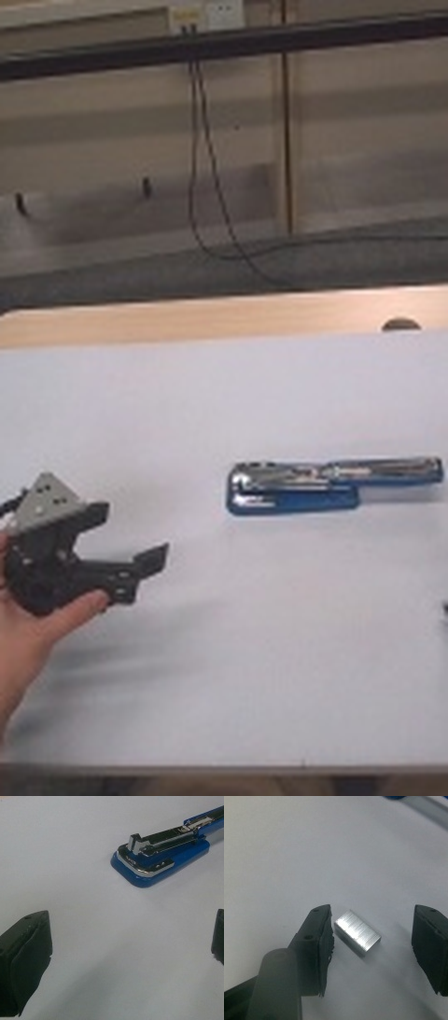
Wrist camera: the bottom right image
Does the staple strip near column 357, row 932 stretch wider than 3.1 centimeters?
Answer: No
